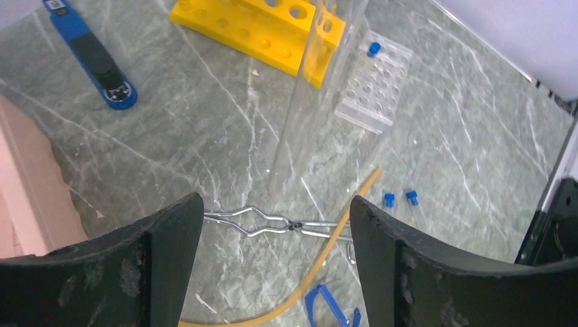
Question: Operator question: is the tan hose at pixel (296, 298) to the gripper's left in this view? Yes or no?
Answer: no

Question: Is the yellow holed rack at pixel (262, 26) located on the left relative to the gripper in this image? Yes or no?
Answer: yes

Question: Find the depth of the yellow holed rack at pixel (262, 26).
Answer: 40.7 cm

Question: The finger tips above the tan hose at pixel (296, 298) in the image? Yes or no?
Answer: yes

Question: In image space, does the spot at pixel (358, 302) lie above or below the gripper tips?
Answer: below

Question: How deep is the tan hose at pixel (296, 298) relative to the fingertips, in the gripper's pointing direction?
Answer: 1.3 cm

